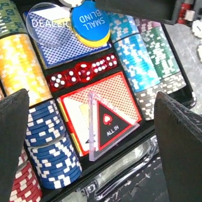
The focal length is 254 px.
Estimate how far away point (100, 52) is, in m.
0.31
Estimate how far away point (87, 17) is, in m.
0.29
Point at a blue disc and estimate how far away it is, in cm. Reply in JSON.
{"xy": [90, 21], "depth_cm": 29.4}
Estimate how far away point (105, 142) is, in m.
0.27
